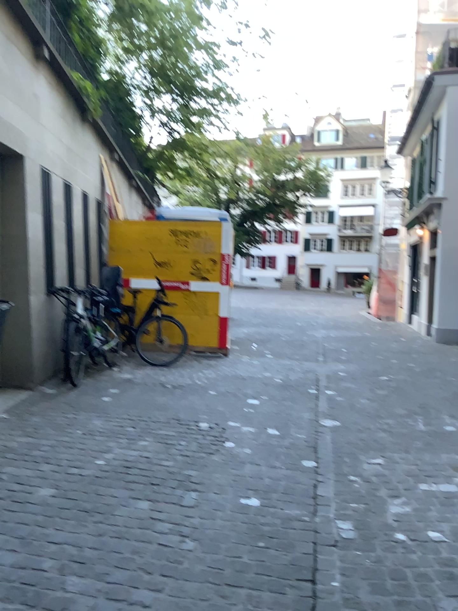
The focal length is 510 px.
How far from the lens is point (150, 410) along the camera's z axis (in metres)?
4.56

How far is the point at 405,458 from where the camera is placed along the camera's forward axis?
11.8 ft

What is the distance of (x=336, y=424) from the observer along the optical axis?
4.37m

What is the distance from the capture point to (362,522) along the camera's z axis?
2678 millimetres

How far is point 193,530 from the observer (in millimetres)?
2520

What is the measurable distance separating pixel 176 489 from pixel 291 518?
687 millimetres

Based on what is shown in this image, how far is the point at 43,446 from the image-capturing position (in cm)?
356

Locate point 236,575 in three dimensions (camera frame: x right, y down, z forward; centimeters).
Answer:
(3, 119, 219)

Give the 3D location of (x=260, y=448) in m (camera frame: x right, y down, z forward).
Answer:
(0.24, 1.10, 3.74)

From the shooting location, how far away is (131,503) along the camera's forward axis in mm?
2746

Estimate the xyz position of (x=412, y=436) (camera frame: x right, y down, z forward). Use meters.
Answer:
(1.47, 1.10, 4.04)

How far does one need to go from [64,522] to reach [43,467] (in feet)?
2.48

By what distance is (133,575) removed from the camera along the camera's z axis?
213 centimetres

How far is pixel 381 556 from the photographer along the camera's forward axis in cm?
235

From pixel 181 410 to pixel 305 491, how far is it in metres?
1.80
